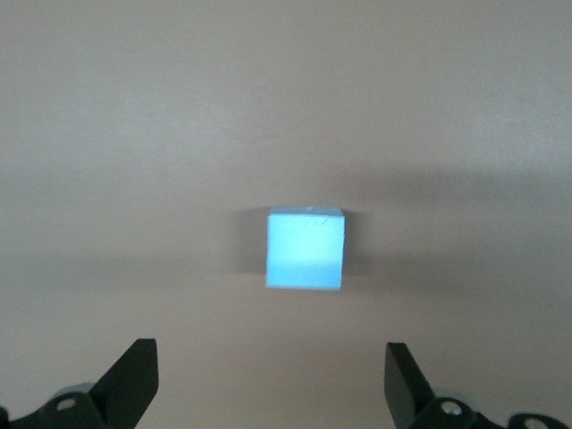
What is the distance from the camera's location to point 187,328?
0.38m

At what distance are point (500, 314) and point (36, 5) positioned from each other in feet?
1.67

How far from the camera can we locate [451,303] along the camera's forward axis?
1.195 ft

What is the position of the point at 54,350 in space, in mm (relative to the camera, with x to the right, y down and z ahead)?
(-232, 137, 390)

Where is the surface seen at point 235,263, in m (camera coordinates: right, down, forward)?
(-0.048, 0.047, 0.370)

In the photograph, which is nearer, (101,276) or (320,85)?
(320,85)

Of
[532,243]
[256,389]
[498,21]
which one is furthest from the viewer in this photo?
[256,389]

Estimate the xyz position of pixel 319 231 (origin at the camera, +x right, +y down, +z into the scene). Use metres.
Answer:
(0.026, 0.013, 0.303)

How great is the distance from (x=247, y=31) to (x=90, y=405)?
1.045 feet

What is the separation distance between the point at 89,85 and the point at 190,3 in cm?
11.7

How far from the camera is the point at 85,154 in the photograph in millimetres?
363

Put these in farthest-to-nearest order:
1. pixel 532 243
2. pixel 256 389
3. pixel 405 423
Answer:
pixel 256 389 > pixel 532 243 > pixel 405 423

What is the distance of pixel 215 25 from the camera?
0.34m

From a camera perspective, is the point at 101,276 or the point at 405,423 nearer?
the point at 405,423

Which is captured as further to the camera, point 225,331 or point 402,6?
point 225,331

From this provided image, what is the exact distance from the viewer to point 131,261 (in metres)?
0.37

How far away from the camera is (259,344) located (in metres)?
0.38

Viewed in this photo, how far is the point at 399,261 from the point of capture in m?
0.36

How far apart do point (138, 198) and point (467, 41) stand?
0.33 m

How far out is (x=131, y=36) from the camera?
34.7 cm

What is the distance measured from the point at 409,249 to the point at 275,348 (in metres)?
0.16

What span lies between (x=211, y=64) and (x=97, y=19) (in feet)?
0.35

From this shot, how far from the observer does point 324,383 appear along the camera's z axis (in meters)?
0.38
